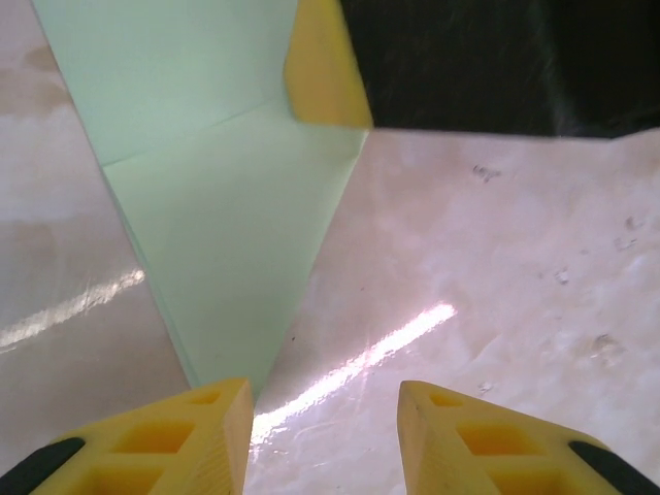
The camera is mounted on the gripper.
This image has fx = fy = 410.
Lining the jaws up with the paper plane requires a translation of 3 cm to the left and 3 cm up.
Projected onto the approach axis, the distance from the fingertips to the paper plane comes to 5 cm.
